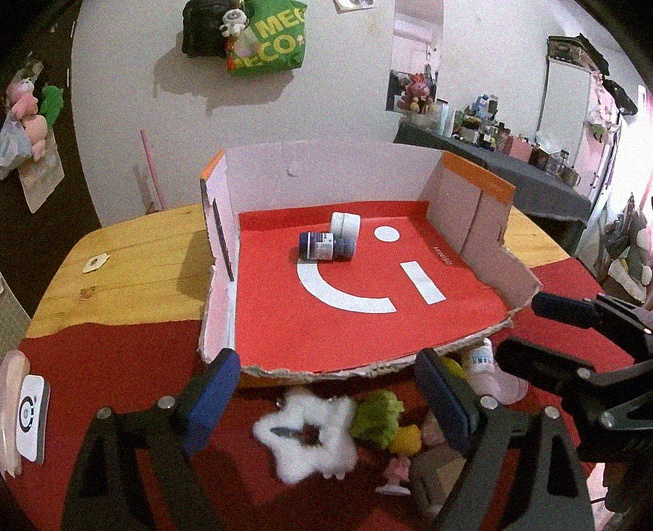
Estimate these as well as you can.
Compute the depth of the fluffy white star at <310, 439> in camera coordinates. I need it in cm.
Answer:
13.2 centimeters.
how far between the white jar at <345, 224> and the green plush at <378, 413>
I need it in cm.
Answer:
19.2 centimeters.
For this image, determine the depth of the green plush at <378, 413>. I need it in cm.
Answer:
12.5 centimeters.
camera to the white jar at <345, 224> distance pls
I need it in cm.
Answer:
26.1 centimeters.
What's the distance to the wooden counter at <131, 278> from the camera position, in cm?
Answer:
24.0 centimeters.
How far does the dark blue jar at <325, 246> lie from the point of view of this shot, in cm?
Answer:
24.7 centimeters.
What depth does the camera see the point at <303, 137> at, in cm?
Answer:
108.8 centimeters.
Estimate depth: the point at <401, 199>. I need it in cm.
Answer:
31.8 centimeters.
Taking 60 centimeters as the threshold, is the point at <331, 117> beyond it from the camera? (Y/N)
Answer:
Y.
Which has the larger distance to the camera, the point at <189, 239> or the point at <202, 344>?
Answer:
The point at <189, 239>.
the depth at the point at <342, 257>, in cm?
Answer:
26.7 centimeters.
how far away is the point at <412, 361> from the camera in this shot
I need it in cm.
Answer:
13.4 centimeters.
